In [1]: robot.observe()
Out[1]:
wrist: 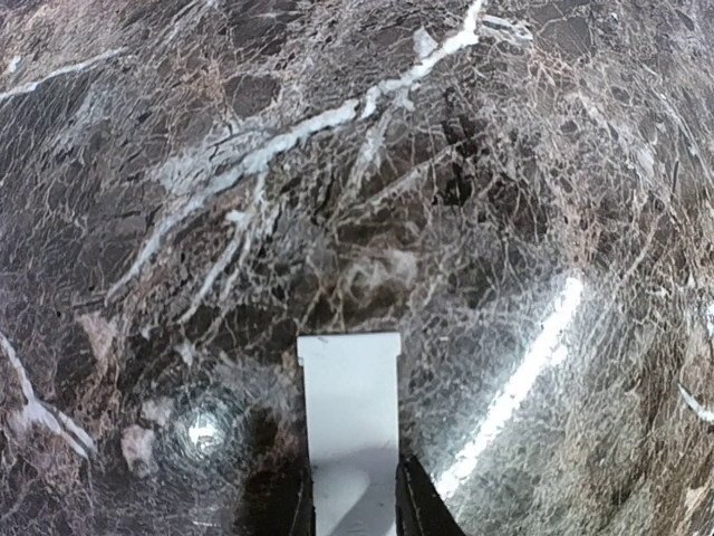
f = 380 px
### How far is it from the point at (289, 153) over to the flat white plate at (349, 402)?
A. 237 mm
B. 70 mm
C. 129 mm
B.

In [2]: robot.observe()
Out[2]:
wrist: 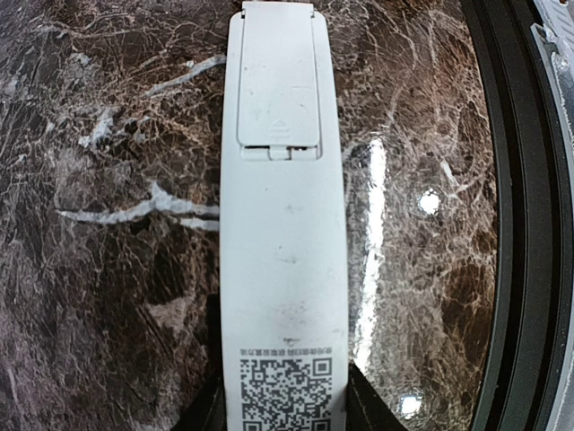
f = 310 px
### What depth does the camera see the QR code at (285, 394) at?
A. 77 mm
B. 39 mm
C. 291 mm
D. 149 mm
A.

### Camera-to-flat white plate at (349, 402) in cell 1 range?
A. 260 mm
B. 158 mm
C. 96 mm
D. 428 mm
C.

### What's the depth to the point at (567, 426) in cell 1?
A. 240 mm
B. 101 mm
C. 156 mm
B.

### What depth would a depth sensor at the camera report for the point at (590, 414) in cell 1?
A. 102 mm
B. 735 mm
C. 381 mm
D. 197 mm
A.

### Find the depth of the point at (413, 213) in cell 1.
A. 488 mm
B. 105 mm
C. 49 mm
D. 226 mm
B.

